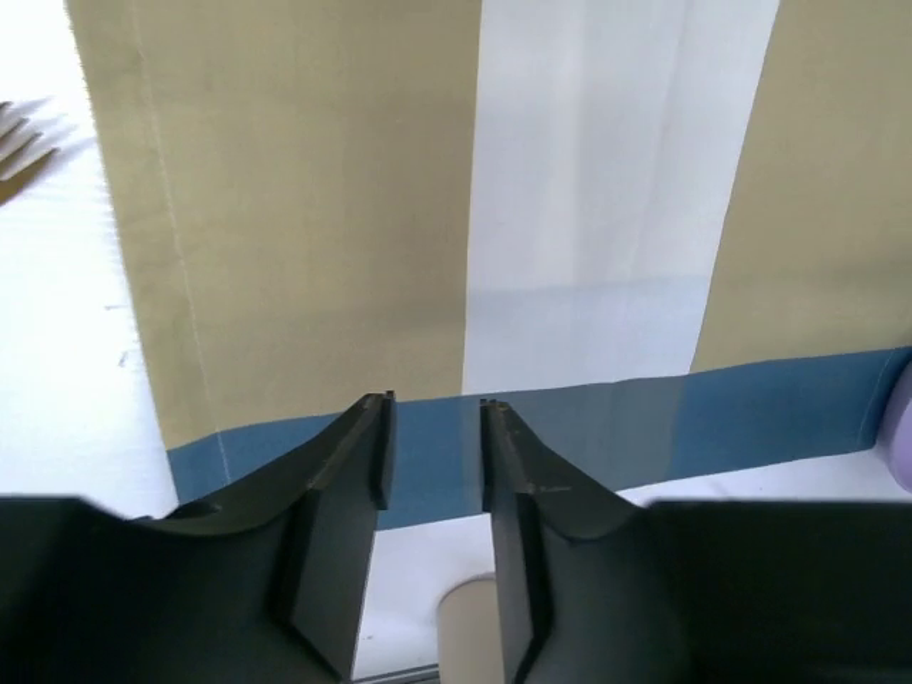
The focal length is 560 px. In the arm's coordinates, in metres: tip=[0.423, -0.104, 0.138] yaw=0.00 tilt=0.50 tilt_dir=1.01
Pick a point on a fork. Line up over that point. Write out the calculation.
Fork: pixel (20, 178)
Where the gripper would land: (371, 269)
Offset right in the picture ≈ -0.126 m
Offset up in the picture ≈ 0.045 m
Picture right, in the arm's axes = (cos(yaw), sin(yaw)) = (cos(0.00), sin(0.00)) = (1.000, 0.000)
Picture up, in the arm's axes = (-sin(yaw), cos(yaw)) = (0.000, 1.000)
Move = offset right × picture right + offset up × picture up = -0.126 × (1.000, 0.000) + 0.045 × (0.000, 1.000) = (-0.126, 0.045) m
Goal = tip + move = (0.423, -0.104) + (-0.126, 0.045) = (0.297, -0.059) m
Length of the move = √((-0.126)² + 0.045²) = 0.134 m
Lined up before the move (within 0.02 m)? 0.134 ≥ 0.02, so no
